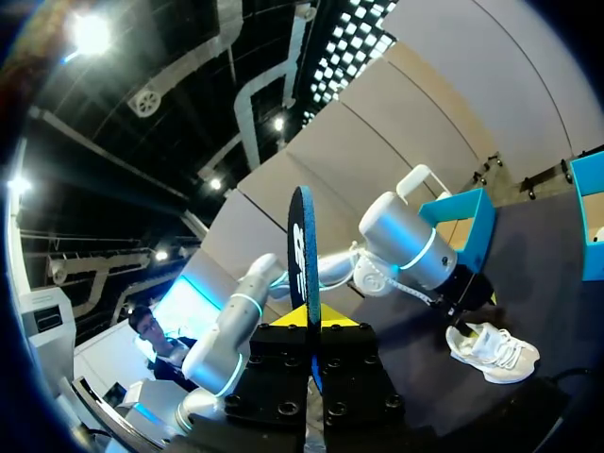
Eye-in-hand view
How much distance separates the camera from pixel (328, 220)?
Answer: Depth: 1898 mm.
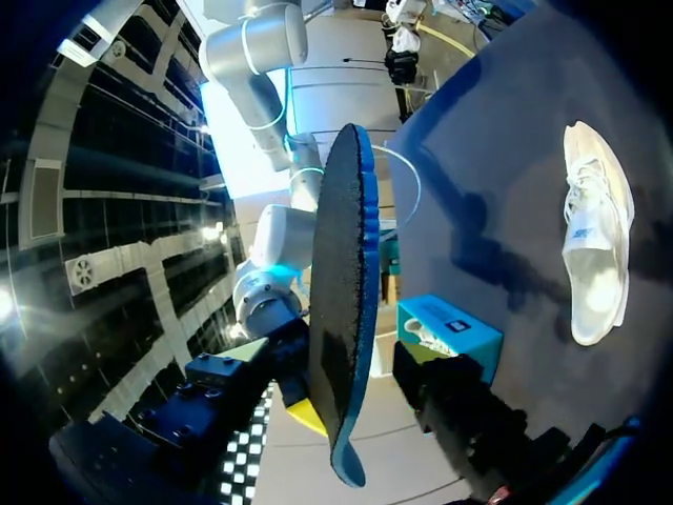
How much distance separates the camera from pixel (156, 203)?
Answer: Depth: 3488 mm.
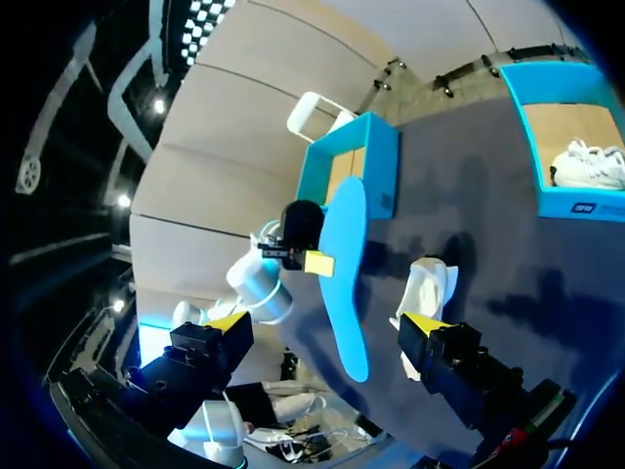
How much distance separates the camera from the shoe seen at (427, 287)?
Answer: Depth: 419 mm.
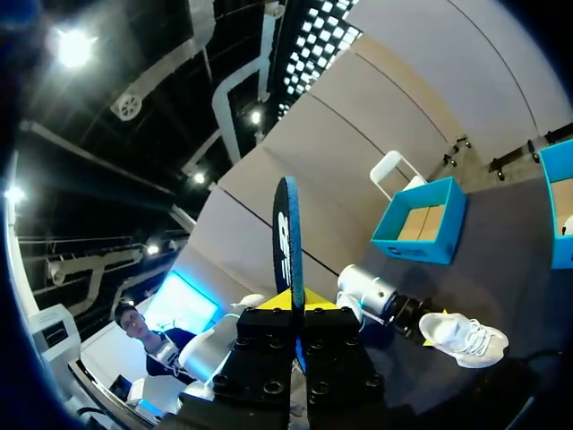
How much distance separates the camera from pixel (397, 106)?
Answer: Depth: 1689 mm.
